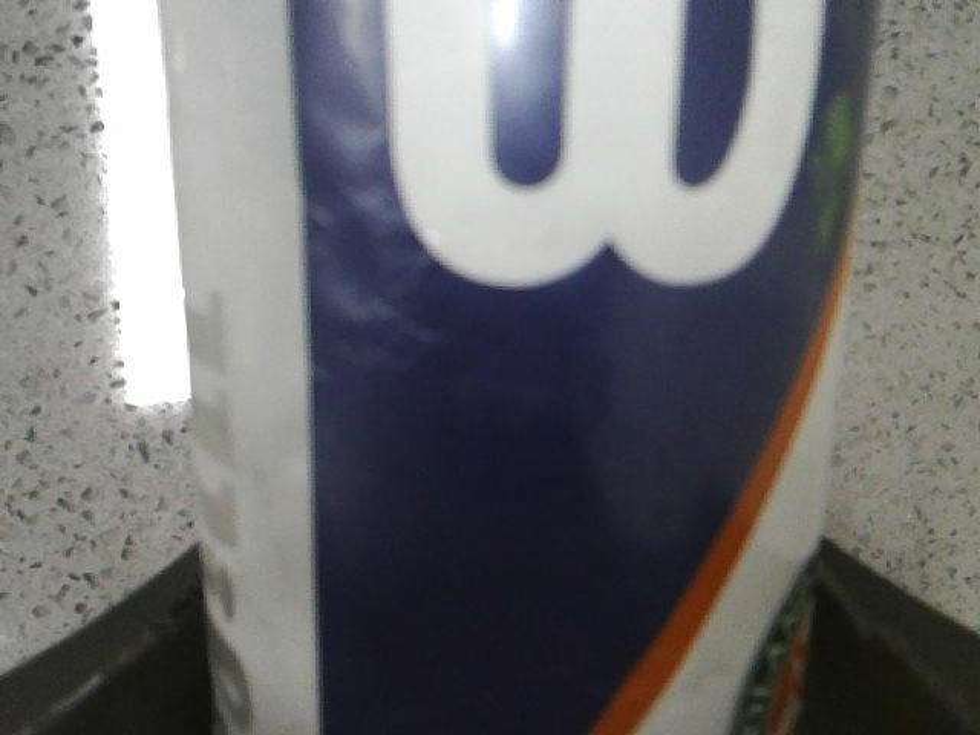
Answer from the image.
The separation between the fingertips and the can near (515, 248) measures 69 millimetres.
